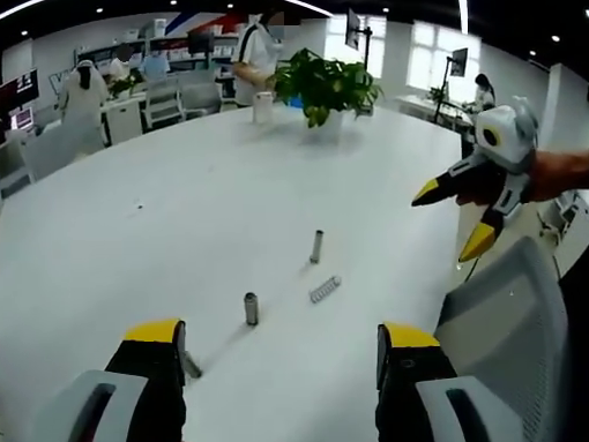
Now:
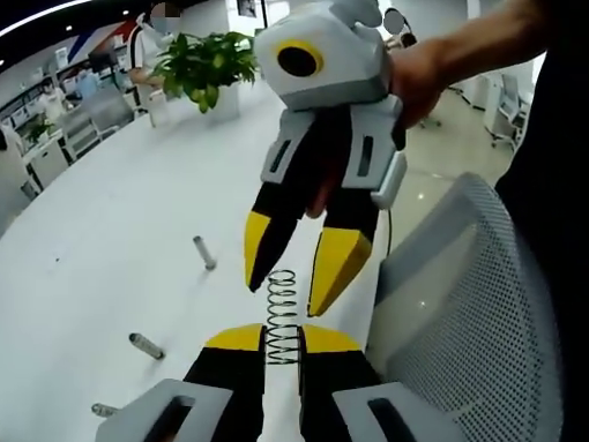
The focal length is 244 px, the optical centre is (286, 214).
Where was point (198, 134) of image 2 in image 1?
[295, 143]
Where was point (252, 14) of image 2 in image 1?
[355, 46]
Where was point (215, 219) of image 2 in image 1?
[320, 223]
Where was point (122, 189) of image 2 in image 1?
[223, 168]
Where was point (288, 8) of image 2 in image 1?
[383, 47]
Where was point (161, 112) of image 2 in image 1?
[264, 112]
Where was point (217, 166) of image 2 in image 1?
[321, 179]
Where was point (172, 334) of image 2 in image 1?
[270, 305]
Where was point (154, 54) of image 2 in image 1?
[262, 56]
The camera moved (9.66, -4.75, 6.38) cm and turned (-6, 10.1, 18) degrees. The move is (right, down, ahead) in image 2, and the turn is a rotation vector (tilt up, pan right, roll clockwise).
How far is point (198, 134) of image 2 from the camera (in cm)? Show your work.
Same point in image 1: (295, 143)
Lens distortion: too large to triangulate
Depth by eye ≈ 70.6 cm
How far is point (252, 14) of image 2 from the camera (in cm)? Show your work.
Same point in image 1: (355, 46)
Lens distortion: too large to triangulate
Depth by eye ≈ 160.8 cm
